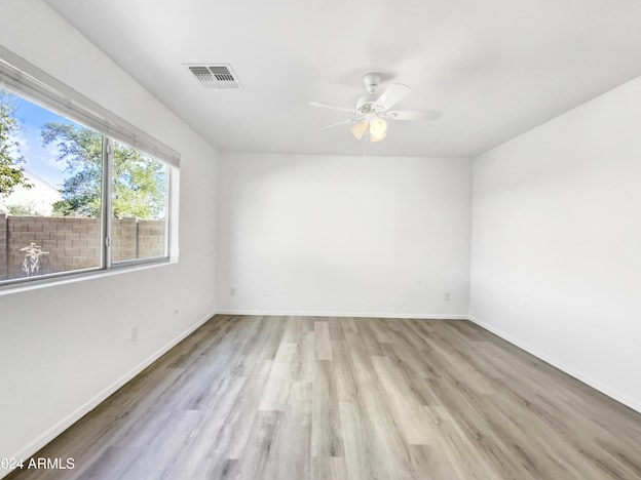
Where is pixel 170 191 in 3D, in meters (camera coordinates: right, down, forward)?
(-1.72, -0.56, 3.37)

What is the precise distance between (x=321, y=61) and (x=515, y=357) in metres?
3.47

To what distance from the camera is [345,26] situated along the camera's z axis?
1747mm

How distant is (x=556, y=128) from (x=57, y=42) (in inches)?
165

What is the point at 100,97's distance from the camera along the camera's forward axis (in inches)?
81.7

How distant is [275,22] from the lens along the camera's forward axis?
1.73 m

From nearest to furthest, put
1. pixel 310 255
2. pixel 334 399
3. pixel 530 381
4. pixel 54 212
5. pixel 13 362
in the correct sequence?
pixel 13 362 < pixel 54 212 < pixel 334 399 < pixel 530 381 < pixel 310 255

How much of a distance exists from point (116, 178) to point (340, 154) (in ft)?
9.85

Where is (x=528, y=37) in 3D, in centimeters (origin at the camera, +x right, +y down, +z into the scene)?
(128, -125, 181)

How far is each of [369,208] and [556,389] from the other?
3.02 metres

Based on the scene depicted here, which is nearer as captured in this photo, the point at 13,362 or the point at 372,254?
the point at 13,362

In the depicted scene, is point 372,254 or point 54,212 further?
point 372,254

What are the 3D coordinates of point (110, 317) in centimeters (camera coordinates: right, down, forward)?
(-158, 58, 222)

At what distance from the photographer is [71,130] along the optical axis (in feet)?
6.50

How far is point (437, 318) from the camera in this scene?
4.62 meters

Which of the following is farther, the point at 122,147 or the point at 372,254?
the point at 372,254

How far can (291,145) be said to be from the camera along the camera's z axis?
4.12 meters

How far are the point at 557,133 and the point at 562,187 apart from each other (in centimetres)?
56

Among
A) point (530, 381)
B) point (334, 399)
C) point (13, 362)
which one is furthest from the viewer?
point (530, 381)

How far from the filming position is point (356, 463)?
162cm

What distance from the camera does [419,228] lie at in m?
4.62

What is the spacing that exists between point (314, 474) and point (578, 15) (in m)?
2.86

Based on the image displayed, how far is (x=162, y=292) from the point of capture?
299 centimetres
